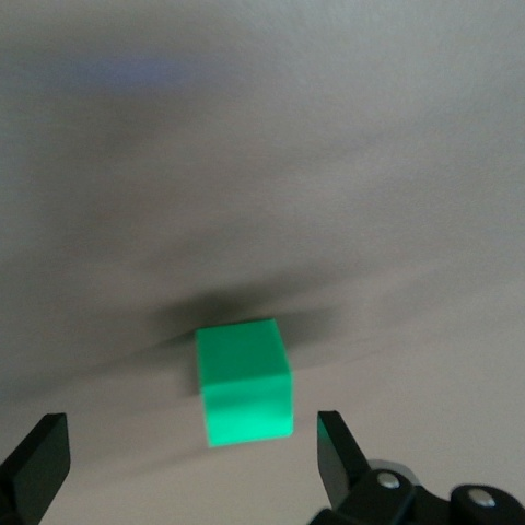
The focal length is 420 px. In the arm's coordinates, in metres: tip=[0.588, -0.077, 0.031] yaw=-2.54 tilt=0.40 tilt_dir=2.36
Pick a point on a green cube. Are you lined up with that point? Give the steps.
Green cube: at (245, 381)
Where the gripper would land: (190, 346)
Error right in the picture ≈ 0.020 m
Error up in the picture ≈ 0.014 m (measured parallel to the ground, though from here the point appears below the landing spot)
Picture right, in the arm's axes = (cos(yaw), sin(yaw)) = (cos(-2.54), sin(-2.54)) = (-0.824, -0.566)
Picture up, in the arm's axes = (-sin(yaw), cos(yaw)) = (0.566, -0.824)
Move = error right * picture right + error up * picture up = 0.020 * (-0.824, -0.566) + 0.014 * (0.566, -0.824) = (-0.009, -0.023) m
New position = tip + move = (0.588, -0.077) + (-0.009, -0.023) = (0.579, -0.100) m
Length of the move = sqrt((-0.009)^2 + (-0.023)^2) = 0.025 m
Lined up (within 0.02 m)? 0.025 >= 0.02, so no
